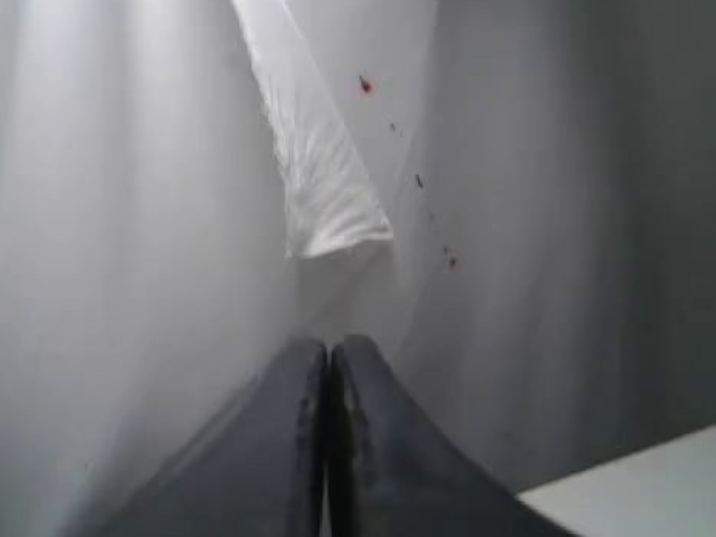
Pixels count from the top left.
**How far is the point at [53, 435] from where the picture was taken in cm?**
93.3

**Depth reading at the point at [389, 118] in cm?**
88.0

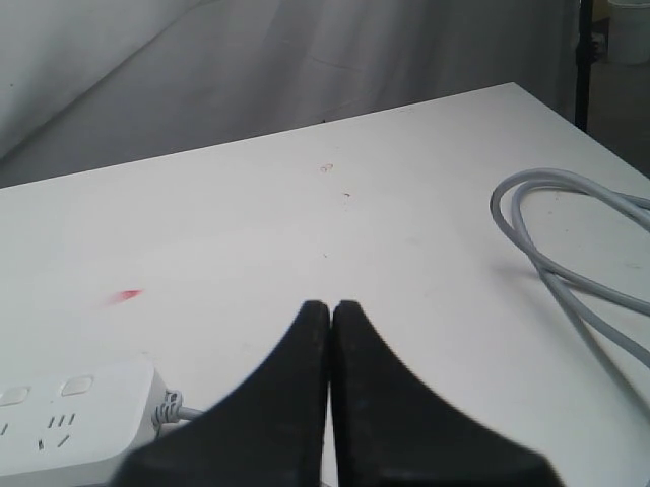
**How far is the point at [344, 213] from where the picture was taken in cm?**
48.8

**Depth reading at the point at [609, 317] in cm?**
33.5

